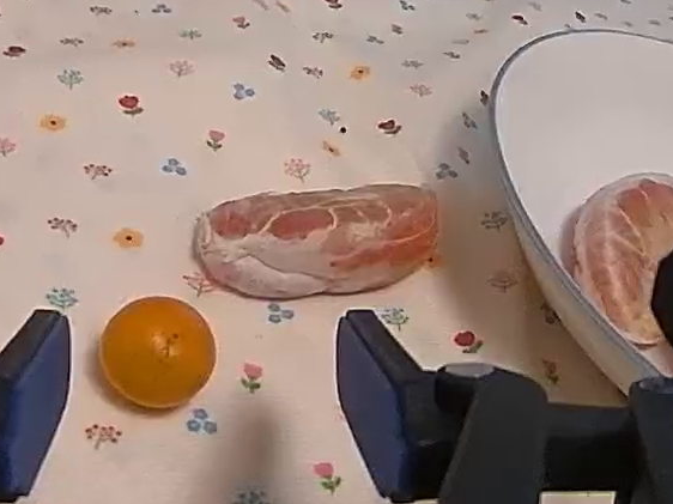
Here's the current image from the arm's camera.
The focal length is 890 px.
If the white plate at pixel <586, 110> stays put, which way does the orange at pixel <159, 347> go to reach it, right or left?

right

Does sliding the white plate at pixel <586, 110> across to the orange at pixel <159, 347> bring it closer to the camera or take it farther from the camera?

closer

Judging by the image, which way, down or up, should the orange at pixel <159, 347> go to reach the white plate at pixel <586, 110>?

up

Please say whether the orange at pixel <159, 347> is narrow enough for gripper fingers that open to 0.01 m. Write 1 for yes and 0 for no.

0

